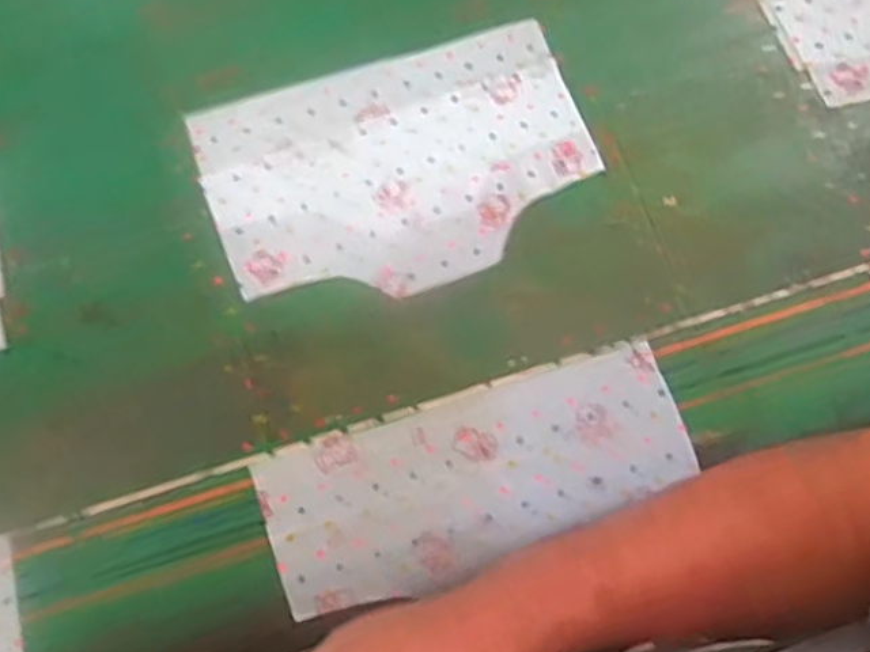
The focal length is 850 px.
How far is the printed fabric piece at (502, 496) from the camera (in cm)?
64.0
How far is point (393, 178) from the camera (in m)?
0.721
